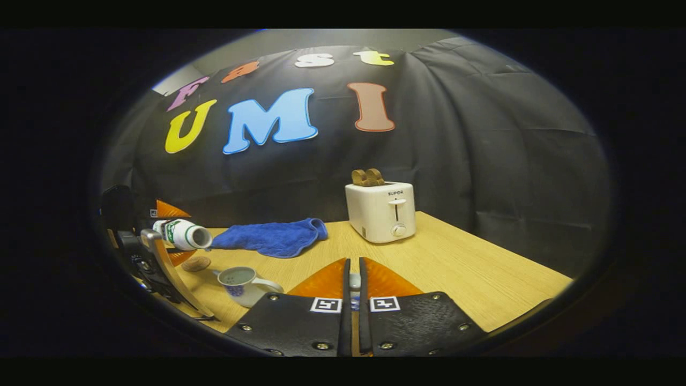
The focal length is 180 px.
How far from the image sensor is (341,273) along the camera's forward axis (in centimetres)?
11.3

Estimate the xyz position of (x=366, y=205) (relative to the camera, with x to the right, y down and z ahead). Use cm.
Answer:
(5.7, -1.1, 36.8)

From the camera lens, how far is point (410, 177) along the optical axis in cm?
60.0

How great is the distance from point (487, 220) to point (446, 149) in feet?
1.050

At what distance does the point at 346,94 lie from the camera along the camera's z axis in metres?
0.506

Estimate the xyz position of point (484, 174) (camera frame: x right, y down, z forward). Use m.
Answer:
(0.481, -0.134, 0.431)

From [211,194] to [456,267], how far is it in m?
0.811

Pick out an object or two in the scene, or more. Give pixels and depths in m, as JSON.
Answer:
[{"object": "white toaster", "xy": [382, 211], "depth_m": 0.356}, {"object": "wooden table", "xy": [471, 274], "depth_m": 0.202}, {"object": "blue cloth", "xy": [268, 238], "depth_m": 0.445}]

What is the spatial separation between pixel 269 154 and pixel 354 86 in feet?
1.386

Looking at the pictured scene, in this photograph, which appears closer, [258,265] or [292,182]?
[258,265]

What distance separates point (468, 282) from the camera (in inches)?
7.28

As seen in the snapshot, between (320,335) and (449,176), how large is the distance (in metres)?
0.651

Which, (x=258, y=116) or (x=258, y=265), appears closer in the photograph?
(x=258, y=265)

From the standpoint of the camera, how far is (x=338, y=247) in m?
0.400

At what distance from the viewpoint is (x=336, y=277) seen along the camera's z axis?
0.107m

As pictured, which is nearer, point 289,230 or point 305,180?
point 289,230

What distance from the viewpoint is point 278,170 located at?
0.560 metres

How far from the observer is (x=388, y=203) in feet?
1.149
